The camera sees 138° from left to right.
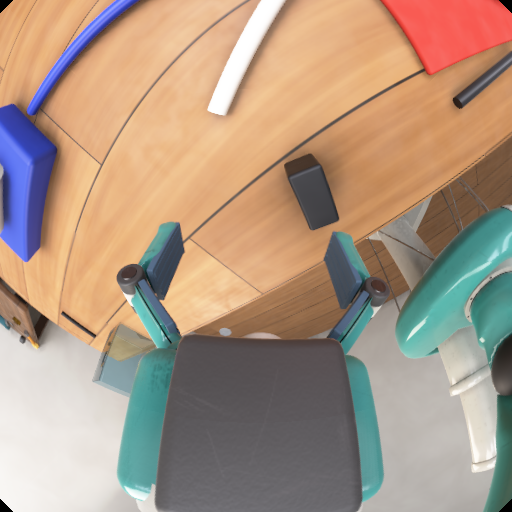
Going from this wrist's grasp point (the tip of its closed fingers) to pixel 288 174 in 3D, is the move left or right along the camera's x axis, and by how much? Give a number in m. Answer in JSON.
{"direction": "right", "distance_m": 0.025}

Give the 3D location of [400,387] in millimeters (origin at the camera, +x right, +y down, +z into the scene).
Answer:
(1023, 931, 1054)

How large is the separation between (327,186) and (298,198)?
2.5 cm

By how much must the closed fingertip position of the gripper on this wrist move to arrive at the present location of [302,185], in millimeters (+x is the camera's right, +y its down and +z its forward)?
(35, -43, 14)

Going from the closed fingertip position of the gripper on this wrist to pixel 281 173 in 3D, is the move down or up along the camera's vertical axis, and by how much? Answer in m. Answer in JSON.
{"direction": "up", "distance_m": 0.064}

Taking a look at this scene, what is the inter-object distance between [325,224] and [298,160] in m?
0.059

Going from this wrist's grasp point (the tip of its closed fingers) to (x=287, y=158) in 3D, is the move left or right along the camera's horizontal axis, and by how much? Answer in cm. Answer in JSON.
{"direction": "right", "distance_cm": 2.8}

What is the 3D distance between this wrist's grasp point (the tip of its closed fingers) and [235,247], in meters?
0.106

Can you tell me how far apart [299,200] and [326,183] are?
0.082 feet

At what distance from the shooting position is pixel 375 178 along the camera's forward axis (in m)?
0.178

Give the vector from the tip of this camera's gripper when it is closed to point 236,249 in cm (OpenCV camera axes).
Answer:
(-2.2, 0.3, 10.5)

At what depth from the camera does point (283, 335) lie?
1.871 metres

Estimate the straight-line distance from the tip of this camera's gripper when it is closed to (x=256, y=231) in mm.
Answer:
90

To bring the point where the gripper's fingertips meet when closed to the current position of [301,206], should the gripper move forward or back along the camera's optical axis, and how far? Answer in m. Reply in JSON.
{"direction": "forward", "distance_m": 0.027}

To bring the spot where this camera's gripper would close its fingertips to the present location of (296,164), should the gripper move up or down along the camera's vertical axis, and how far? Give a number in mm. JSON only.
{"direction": "up", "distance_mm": 63}

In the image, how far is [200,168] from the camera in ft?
0.586

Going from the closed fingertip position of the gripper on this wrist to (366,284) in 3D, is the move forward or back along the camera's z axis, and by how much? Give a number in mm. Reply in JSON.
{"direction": "back", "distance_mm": 42}

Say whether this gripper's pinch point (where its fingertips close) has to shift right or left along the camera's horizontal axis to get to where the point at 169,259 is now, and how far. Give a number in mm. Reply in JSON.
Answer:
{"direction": "left", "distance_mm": 49}

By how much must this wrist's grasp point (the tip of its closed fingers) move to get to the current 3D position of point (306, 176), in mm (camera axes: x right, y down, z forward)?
(37, -48, 9)

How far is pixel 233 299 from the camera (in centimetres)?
30.3
